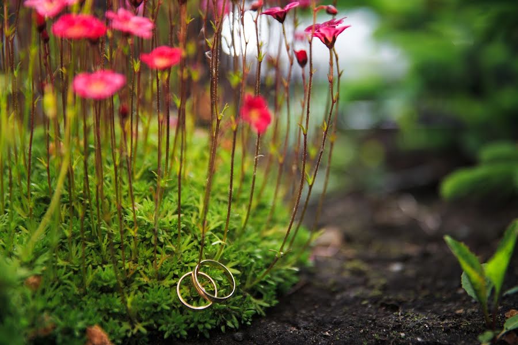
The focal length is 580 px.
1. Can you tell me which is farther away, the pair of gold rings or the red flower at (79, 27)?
The pair of gold rings.
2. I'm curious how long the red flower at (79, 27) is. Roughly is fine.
0.02 m.
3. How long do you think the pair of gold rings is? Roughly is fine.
0.03 m.
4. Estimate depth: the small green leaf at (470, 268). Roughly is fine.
0.30 m.
